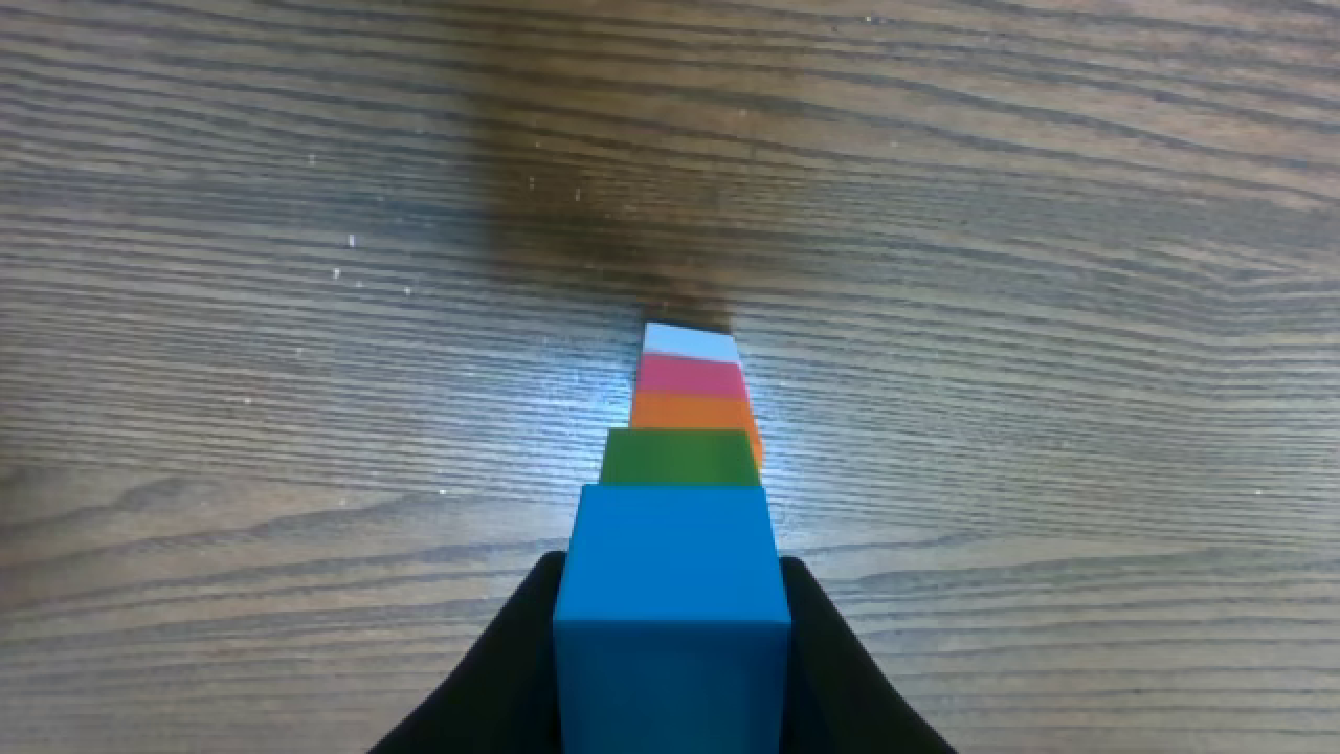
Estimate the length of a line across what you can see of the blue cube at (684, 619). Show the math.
True span ~ 2.5 cm
Endpoints: (555, 619), (790, 619)
Span in pixels = 790 - 555 = 235 px
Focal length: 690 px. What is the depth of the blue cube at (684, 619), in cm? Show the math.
Distance from the camera = focal length * true span / span in pixels = 690 * 2.5 / 235 = 7.3 cm
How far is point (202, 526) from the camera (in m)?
0.22
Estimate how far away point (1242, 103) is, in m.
0.18
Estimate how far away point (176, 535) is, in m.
0.22
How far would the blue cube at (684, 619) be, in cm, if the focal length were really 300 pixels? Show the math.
Distance from the camera = focal length * true span / span in pixels = 300 * 2.5 / 235 = 3.2 cm
